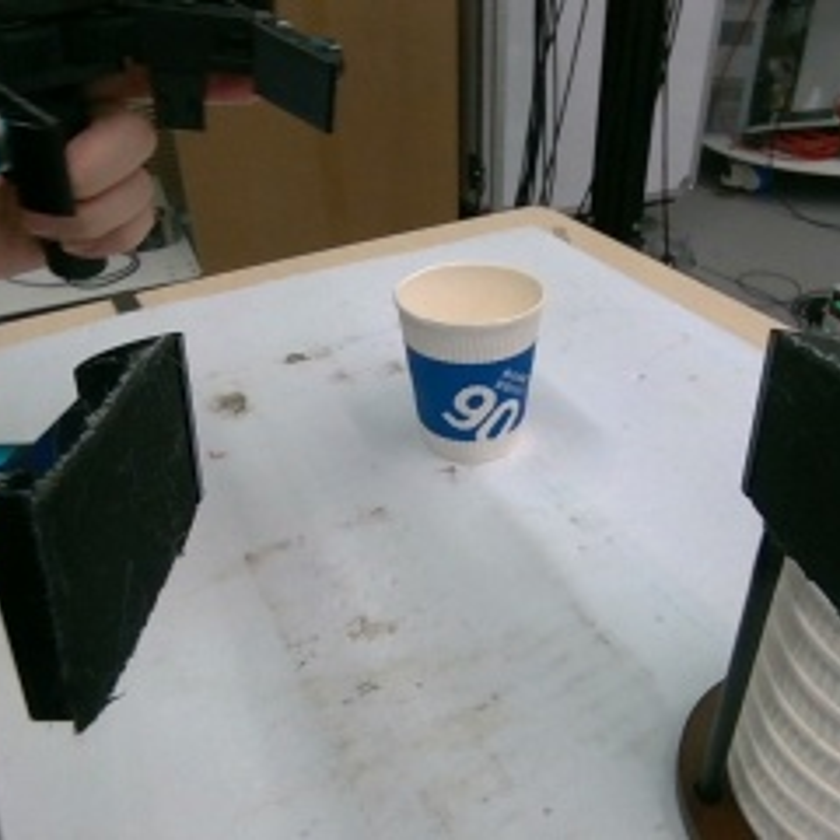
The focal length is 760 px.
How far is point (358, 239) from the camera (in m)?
2.104
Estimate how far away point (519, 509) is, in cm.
39.4
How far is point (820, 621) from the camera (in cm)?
18.9
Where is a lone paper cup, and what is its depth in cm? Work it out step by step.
Location: (470, 362)
Edge pixels: (470, 264), (470, 460)
Size in the image = 460 − 264 = 196 px
Physical size ≈ 10.7 cm
Depth = focal length × physical size ÷ size in the image = 760 × 10.7 ÷ 196 = 41.5 cm
